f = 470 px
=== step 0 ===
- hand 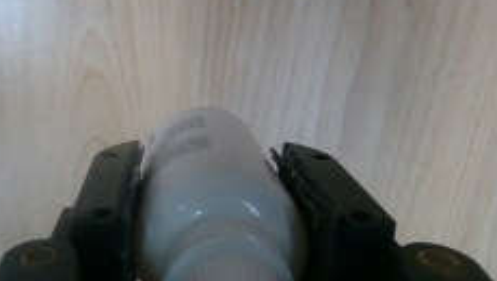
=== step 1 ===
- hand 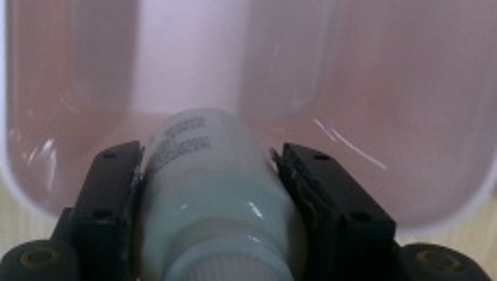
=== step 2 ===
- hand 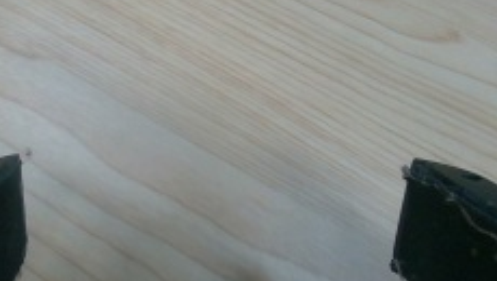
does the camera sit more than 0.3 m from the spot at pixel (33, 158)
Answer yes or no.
No.
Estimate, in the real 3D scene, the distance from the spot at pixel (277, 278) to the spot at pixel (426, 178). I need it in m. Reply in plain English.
~0.054 m
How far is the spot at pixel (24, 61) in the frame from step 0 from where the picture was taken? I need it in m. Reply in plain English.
The camera is 0.176 m from the spot at pixel (24, 61) in the frame from step 0.
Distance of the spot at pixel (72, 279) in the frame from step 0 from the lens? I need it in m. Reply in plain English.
About 0.062 m from the camera.
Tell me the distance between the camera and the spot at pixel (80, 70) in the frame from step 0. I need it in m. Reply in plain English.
It's about 0.183 m away.
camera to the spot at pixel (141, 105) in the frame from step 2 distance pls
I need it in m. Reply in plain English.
It's about 0.140 m away.
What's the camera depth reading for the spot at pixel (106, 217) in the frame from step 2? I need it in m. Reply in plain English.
Approximately 0.122 m.
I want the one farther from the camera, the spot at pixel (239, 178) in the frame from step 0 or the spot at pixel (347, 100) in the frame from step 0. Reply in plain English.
I'd go with the spot at pixel (347, 100) in the frame from step 0.
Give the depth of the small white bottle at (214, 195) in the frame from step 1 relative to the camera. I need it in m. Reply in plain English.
Somewhere near 0.080 m.
